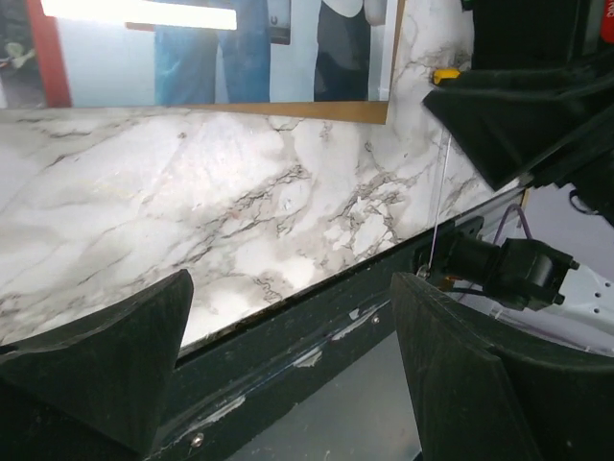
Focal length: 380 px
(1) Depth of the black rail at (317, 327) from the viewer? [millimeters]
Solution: Depth: 386 mm.
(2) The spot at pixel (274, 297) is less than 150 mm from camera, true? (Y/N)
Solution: N.
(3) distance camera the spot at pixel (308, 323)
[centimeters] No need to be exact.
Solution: Somewhere near 37 cm.
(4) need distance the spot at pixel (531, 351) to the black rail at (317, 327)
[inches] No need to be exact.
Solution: approx 13 in
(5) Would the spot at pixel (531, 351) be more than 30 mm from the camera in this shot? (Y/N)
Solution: Y.
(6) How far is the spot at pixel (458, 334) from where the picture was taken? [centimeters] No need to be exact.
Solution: Close to 9 cm.
